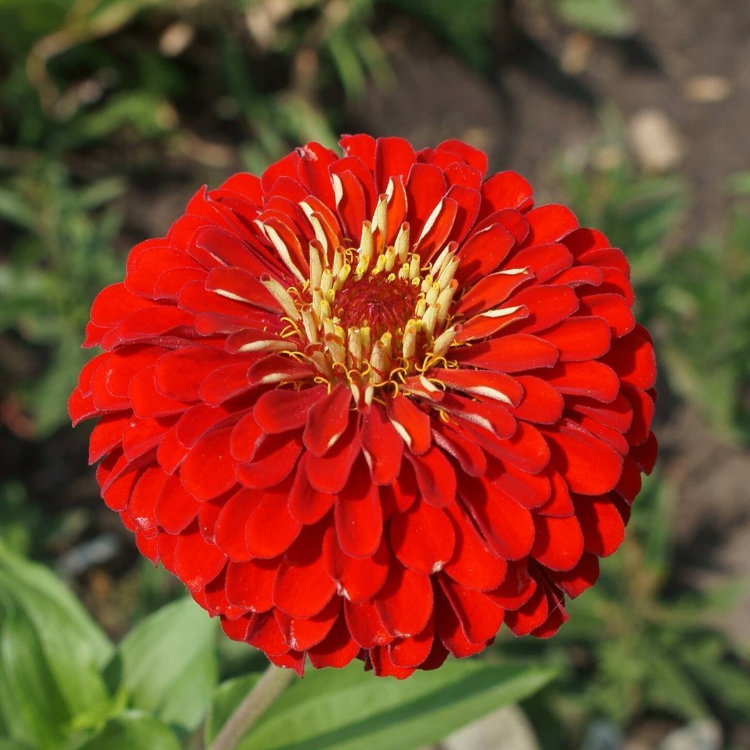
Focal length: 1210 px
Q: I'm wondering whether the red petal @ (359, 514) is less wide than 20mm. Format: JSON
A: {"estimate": true}
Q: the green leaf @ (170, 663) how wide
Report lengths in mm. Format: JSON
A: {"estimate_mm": 27}
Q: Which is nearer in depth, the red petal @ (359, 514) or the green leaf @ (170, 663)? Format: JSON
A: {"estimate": "red petal"}
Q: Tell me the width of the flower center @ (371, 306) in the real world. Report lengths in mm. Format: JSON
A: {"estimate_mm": 32}
